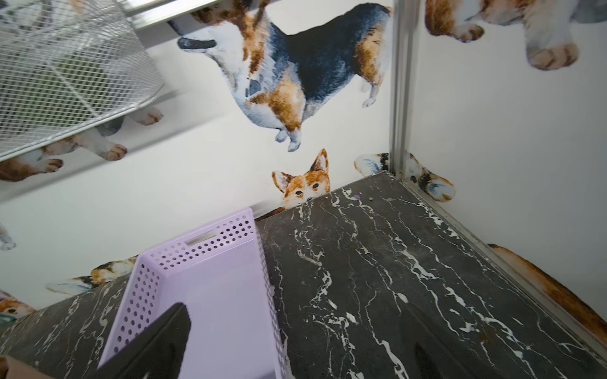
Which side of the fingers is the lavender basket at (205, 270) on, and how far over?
Around 20.2cm left.
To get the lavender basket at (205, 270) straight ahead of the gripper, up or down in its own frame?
Move down.
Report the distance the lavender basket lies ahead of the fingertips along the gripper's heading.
29.0cm from the fingertips.
